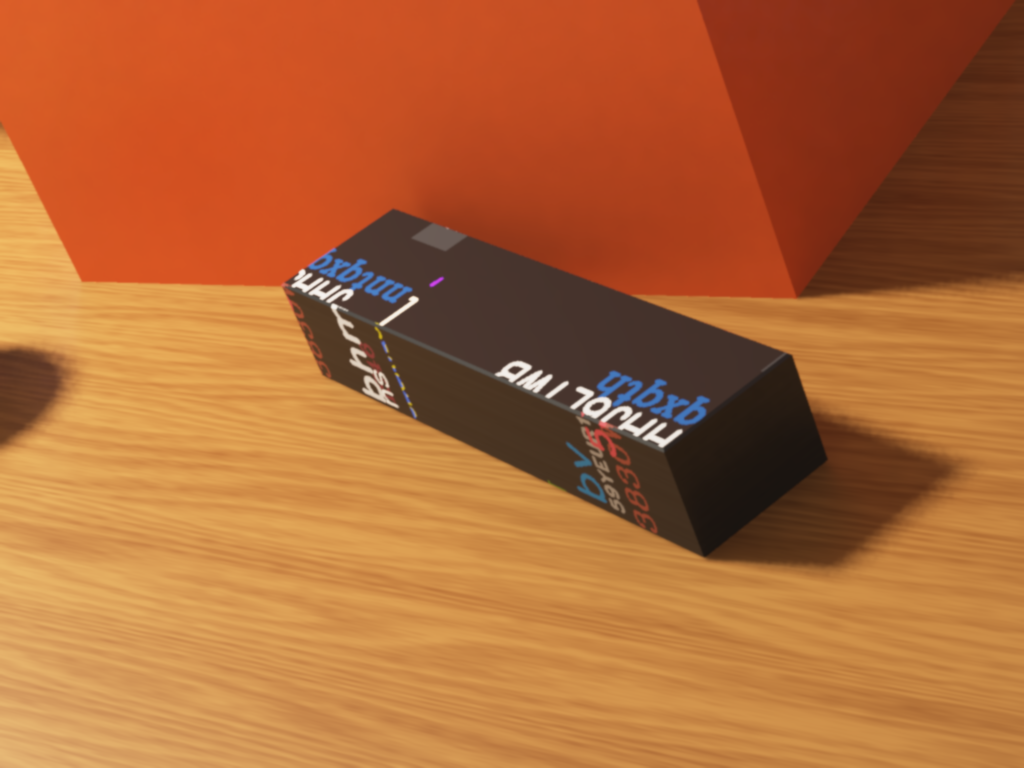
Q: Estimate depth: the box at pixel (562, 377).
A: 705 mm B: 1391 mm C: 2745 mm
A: A
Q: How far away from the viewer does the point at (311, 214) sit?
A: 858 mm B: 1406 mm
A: A
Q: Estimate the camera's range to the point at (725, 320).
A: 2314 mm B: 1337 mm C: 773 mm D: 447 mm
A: C
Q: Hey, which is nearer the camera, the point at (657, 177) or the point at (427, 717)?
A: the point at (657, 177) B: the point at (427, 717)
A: B
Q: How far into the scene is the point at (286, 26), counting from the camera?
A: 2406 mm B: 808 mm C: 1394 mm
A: B
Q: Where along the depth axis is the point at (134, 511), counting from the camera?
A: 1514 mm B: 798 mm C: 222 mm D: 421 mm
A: B
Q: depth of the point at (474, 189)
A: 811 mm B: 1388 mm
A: A
